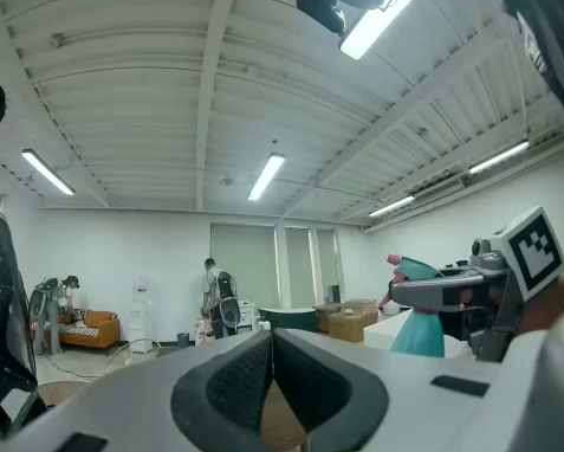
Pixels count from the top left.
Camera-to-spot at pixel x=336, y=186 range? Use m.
3.35 m

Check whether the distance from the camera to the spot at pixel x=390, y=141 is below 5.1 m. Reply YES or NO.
YES

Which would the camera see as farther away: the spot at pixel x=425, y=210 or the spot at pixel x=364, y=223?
The spot at pixel x=364, y=223

